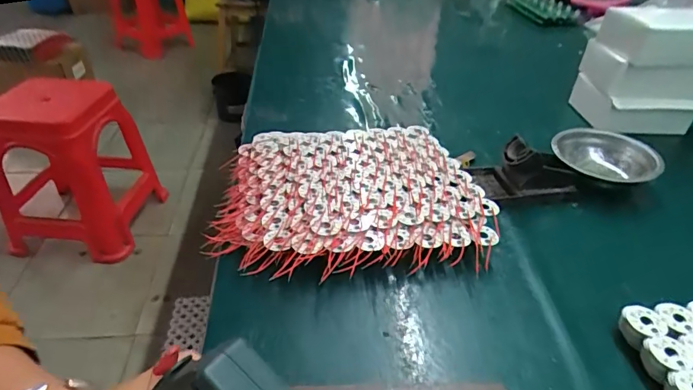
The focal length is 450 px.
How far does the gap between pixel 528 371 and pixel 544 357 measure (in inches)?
0.95

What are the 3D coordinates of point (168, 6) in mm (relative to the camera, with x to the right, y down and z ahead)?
(-923, -971, 2289)

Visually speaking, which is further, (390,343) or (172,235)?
(172,235)

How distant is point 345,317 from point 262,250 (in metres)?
0.10

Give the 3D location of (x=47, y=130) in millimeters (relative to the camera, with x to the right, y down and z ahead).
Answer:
(-726, -156, 1068)

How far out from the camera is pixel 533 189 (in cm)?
54.3

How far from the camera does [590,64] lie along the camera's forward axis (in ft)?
2.41

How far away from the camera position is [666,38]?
0.60 metres

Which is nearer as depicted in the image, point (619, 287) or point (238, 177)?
point (619, 287)

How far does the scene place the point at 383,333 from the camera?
0.40m

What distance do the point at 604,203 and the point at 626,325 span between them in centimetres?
21.2

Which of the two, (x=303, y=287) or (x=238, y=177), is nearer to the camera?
(x=303, y=287)

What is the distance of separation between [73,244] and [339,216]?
1.16 meters

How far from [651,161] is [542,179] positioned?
0.15m

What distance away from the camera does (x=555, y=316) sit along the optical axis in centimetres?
42.8

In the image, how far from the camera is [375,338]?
1.309 ft

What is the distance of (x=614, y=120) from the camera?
2.237 ft

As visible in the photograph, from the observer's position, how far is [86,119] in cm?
108.7

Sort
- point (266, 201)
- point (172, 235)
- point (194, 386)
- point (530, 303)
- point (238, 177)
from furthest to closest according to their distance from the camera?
1. point (172, 235)
2. point (238, 177)
3. point (266, 201)
4. point (530, 303)
5. point (194, 386)

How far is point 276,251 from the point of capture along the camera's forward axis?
434 millimetres

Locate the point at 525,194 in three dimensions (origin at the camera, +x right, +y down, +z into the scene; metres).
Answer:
(0.215, -0.001, 0.544)

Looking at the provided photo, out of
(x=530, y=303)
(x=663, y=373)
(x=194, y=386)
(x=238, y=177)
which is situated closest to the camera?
(x=194, y=386)

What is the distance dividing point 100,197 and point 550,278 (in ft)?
3.94
